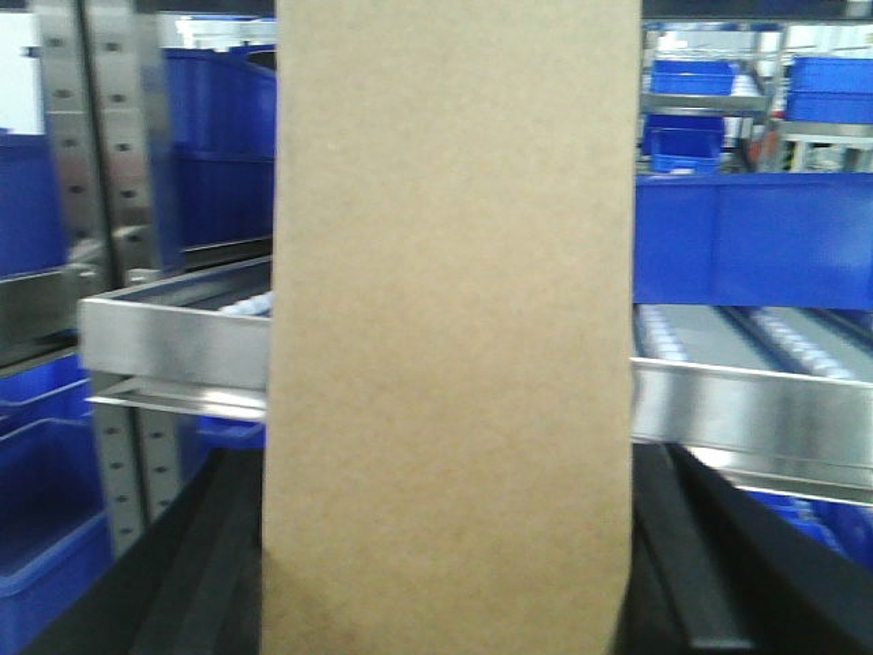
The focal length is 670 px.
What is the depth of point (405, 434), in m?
0.09
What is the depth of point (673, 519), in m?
0.09
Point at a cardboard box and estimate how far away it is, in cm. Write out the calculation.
Position in the image: (450, 299)
Opposite edges: (272, 323), (630, 331)
Apparent size = sqrt((630 - 272)^2 + (331 - 323)^2) = 358 px
True size ≈ 4.6 cm
Distance from the camera = focal length * true size / apparent size = 670 * 4.6 / 358 = 8.6 cm
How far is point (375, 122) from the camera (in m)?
0.09
